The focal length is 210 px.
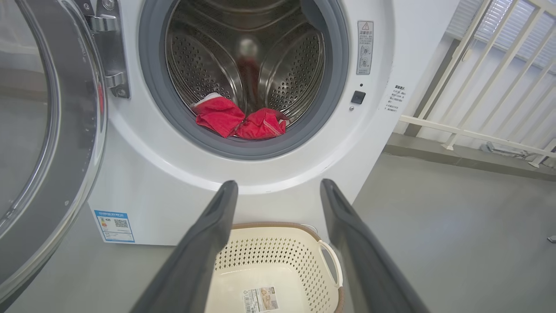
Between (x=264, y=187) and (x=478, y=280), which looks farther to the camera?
(x=478, y=280)

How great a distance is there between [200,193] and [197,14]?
1.629ft

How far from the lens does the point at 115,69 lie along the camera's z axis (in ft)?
1.028

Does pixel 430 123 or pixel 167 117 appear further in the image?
pixel 430 123

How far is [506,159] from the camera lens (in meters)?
1.761

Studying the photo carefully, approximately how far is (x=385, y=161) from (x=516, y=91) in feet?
4.093

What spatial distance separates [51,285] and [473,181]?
6.750 ft

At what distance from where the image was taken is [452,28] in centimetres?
122.1

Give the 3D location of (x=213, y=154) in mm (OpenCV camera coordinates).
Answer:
(-132, -30, 430)

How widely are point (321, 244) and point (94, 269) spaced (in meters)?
0.533

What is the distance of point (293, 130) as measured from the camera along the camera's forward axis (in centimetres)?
43.6

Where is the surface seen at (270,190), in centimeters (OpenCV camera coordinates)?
(-1.8, 4.8, 47.9)

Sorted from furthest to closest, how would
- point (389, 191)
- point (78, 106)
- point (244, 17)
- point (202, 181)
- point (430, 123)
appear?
point (430, 123)
point (389, 191)
point (244, 17)
point (202, 181)
point (78, 106)

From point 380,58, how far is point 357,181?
0.260 m

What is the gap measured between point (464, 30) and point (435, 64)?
235mm

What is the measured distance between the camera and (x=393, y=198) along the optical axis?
40.02 inches

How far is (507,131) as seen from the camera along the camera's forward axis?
171.2cm

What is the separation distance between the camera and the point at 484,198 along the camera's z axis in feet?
4.054

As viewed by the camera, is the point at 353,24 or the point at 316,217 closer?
the point at 353,24

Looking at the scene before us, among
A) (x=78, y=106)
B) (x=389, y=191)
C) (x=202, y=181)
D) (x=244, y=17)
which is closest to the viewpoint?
(x=78, y=106)

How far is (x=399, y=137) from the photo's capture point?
1592mm

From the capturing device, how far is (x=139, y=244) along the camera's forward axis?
1.731 ft

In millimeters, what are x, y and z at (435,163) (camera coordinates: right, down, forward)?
(1127, -44, 1521)
